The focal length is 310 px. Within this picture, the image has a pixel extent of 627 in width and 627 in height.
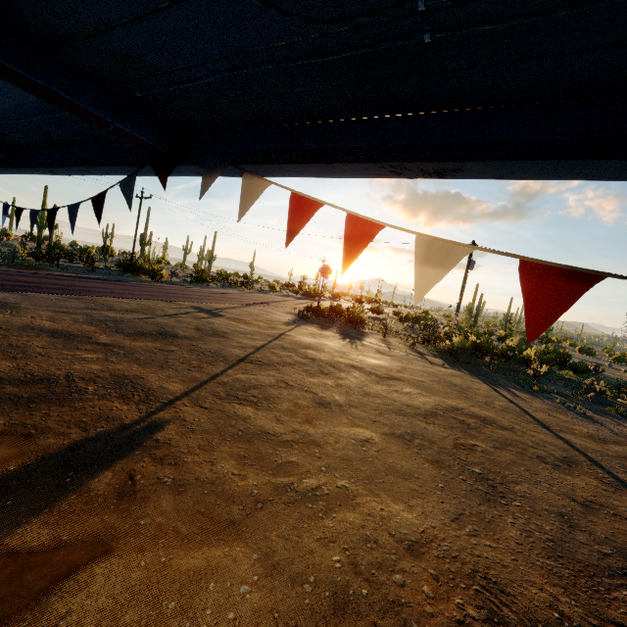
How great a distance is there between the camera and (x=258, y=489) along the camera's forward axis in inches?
190

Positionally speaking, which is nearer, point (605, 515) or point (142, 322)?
point (605, 515)

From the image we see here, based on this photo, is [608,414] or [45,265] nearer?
[608,414]

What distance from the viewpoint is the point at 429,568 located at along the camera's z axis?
3963 mm

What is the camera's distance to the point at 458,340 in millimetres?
23609

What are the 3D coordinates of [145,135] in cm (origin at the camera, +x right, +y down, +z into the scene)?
(-140, -148, 262)

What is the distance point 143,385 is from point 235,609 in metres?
5.67

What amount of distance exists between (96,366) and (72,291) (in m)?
10.5

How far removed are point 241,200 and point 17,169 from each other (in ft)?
14.9

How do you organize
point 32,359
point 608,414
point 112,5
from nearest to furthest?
point 112,5 → point 32,359 → point 608,414

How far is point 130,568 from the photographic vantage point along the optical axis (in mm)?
3244

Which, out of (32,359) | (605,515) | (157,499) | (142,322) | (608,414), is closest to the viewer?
(157,499)

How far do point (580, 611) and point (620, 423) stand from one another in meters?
14.0

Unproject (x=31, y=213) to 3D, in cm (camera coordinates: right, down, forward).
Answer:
(-368, -131, 410)

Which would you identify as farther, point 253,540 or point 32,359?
point 32,359

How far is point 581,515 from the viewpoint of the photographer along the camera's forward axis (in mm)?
5828

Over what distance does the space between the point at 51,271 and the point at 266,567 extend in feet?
88.0

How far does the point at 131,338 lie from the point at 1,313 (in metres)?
3.92

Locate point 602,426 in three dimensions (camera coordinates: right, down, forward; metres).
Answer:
(11.32, 4.44, 12.30)

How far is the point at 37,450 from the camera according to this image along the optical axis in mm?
4707

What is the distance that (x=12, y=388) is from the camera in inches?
244

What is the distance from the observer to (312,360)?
12891mm

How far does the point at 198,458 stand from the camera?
5.23 m
